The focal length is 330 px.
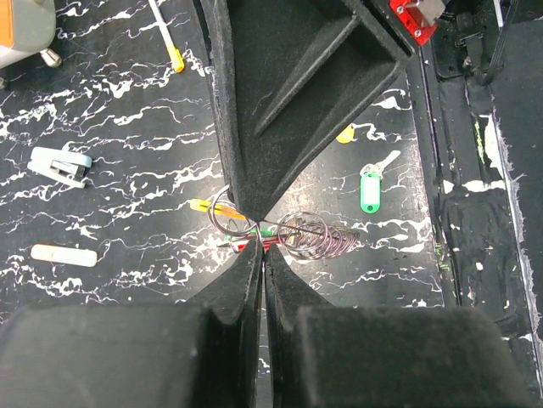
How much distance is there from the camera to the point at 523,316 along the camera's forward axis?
349 millimetres

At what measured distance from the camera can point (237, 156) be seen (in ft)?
0.391

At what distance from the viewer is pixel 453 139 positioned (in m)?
0.383

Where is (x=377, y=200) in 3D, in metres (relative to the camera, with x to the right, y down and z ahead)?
(0.132, -0.007, 0.394)

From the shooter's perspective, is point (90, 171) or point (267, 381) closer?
point (267, 381)

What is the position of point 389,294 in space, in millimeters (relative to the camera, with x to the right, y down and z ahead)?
(144, 102, 385)

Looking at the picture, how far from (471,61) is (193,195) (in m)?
0.380

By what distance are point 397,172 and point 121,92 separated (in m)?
0.425

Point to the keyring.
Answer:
[316,236]

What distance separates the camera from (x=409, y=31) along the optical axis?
0.103 m

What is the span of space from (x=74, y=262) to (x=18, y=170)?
20.5 centimetres

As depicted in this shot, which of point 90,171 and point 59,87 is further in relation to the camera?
point 59,87

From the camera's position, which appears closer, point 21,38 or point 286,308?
point 286,308

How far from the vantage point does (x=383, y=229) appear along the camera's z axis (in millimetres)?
394

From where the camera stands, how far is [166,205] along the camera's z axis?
0.476m

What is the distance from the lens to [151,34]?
1.682 ft

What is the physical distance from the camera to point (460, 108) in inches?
15.12

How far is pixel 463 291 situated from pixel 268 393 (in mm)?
261
